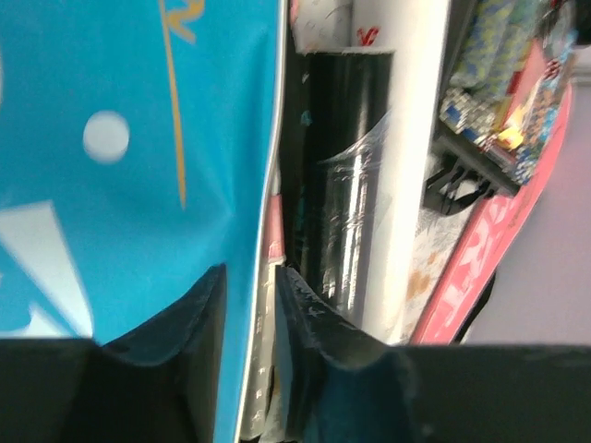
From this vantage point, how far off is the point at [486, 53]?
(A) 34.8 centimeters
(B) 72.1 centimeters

(A)

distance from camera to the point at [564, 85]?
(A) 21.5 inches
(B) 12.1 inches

(A)

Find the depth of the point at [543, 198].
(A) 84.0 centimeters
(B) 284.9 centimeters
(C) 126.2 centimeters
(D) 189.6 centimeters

(A)

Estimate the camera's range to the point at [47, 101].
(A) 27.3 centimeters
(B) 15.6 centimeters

(B)

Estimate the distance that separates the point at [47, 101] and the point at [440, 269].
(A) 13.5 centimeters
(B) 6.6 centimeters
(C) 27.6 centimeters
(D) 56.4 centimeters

(D)

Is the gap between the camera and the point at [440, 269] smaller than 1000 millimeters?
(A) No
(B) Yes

(B)

